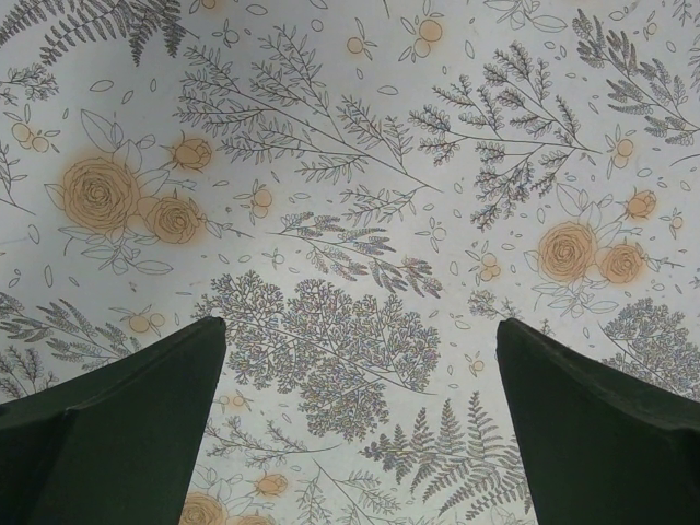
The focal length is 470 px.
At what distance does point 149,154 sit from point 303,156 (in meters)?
0.084

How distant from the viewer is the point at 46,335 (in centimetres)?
28.1

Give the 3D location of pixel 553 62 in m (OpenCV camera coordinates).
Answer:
(0.117, -0.115, 0.265)

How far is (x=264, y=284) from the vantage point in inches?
11.17

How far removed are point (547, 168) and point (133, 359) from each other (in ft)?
0.830

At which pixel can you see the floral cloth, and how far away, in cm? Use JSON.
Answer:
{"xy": [362, 164], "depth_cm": 27.1}

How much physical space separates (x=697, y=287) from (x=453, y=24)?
23.8 centimetres

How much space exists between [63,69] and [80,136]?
0.110ft

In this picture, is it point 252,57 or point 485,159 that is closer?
point 252,57

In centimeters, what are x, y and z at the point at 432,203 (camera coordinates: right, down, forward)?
(4.9, -3.5, 28.0)

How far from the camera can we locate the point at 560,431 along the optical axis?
0.100 meters

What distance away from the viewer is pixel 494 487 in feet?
1.096

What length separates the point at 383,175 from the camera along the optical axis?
0.273 meters

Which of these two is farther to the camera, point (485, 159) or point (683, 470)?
point (485, 159)

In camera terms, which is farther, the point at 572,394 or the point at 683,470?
the point at 572,394

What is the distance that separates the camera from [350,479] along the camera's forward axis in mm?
322

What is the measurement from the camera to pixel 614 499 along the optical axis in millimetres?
78

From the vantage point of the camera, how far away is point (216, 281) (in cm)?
28.1
